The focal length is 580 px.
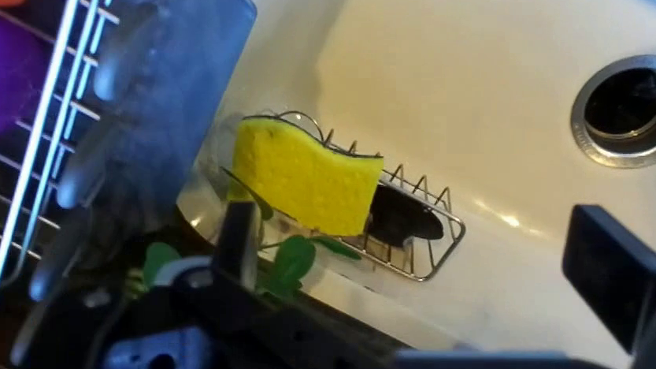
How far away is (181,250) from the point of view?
0.429 m

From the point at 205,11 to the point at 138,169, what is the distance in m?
0.119

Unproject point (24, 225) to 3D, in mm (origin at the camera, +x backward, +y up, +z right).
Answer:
(-368, -27, -198)

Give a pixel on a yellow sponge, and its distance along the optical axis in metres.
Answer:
(303, 179), 0.451 metres

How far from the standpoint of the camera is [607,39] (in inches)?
21.24

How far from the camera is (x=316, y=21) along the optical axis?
0.552 m

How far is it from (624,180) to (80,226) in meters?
0.520

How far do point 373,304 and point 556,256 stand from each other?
268mm

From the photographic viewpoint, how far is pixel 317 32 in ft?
1.830

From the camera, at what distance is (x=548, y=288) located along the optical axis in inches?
25.15

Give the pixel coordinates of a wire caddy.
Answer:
(445,250)

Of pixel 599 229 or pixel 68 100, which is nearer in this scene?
pixel 599 229

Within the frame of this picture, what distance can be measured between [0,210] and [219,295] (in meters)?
0.343

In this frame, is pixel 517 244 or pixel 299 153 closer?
pixel 299 153

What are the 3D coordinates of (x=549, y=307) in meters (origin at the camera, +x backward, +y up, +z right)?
(-0.636, -0.131, 0.236)

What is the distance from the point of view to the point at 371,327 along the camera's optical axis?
46.5cm

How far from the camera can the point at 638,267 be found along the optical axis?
0.428 feet

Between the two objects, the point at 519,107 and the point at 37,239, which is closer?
the point at 37,239

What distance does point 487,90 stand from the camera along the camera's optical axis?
57.7 centimetres
